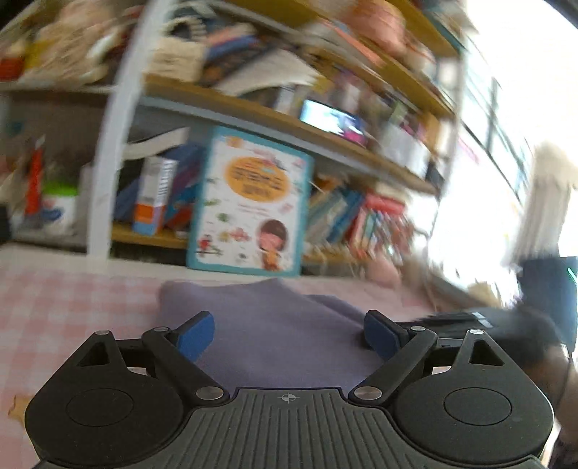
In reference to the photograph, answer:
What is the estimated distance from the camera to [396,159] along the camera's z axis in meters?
0.65

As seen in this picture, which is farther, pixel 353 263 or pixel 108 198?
pixel 353 263

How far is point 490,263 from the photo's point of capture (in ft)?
6.86

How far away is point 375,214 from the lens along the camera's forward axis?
802 millimetres

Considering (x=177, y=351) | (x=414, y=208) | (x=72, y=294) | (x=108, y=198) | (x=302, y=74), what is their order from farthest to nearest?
1. (x=414, y=208)
2. (x=302, y=74)
3. (x=108, y=198)
4. (x=72, y=294)
5. (x=177, y=351)

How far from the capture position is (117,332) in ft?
0.80

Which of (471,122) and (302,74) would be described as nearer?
(302,74)

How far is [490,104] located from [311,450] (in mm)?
2229

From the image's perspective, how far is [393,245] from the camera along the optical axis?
2.705 ft

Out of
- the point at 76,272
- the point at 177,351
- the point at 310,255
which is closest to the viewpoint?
the point at 177,351

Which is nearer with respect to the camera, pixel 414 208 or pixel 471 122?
pixel 414 208

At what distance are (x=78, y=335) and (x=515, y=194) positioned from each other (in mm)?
3119

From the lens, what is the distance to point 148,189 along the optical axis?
0.43 meters

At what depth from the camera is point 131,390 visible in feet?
0.18

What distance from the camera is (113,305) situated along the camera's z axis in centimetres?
28.4

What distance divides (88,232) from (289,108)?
1.637 ft

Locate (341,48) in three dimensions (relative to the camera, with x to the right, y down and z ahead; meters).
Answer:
(0.123, -0.473, 0.501)

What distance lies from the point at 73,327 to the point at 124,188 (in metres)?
0.34

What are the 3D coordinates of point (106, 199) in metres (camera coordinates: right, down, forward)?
(-0.311, -0.083, 0.375)

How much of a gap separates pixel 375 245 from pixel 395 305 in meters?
0.29

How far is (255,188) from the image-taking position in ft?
1.77

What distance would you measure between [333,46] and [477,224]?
1.78m

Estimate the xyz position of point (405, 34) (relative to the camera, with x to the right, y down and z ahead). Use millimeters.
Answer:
(325, -605, 529)
